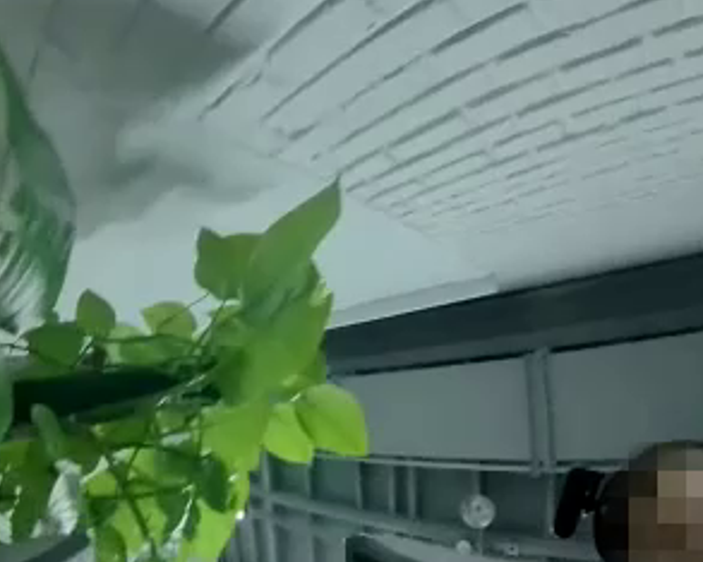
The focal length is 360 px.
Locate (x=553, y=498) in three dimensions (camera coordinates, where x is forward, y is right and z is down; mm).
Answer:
(1954, 1294, 1199)

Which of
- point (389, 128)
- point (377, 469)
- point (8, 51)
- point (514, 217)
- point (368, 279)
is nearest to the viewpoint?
point (8, 51)

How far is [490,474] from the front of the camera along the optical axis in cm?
217.9

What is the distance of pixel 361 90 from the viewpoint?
45.7 centimetres

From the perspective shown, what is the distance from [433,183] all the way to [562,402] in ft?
5.301

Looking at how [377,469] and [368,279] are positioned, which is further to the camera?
[377,469]

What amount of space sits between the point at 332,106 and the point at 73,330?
0.496m

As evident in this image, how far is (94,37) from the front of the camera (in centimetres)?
26.2

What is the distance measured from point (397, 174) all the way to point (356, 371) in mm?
2058

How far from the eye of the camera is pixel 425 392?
2.220 m

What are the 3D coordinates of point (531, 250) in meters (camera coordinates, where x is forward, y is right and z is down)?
(1.384, 0.660, -0.122)

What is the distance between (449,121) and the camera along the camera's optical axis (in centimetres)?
55.8

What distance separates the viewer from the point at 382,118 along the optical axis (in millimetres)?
524

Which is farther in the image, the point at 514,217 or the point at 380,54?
the point at 514,217

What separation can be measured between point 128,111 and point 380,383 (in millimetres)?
2245

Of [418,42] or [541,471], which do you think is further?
[541,471]

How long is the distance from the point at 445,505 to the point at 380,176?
2.417 meters

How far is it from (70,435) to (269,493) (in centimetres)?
328.5

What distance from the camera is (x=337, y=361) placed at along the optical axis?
281.6cm

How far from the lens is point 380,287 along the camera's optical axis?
62.44 inches

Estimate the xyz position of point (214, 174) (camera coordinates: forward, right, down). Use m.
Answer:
(0.545, -0.204, -0.175)

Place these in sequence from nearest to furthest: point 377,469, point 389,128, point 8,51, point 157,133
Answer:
1. point 8,51
2. point 157,133
3. point 389,128
4. point 377,469

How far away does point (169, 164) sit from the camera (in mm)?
483
